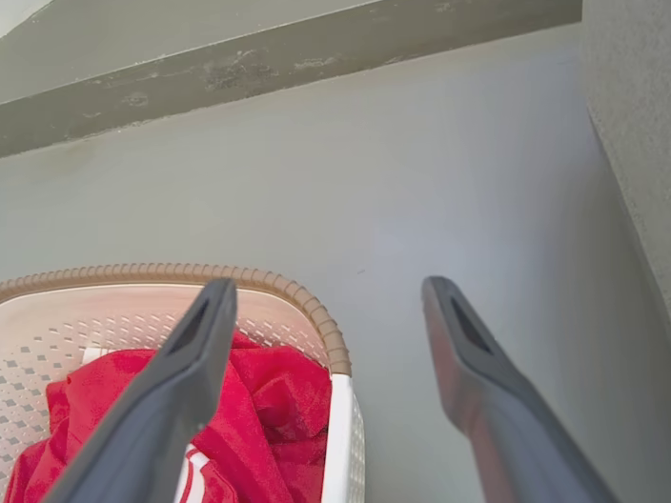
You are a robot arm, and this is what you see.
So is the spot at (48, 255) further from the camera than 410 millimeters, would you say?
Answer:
yes
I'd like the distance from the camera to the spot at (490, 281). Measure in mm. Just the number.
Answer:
376
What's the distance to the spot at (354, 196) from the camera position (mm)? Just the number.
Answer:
457
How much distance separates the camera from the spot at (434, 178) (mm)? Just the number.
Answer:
442
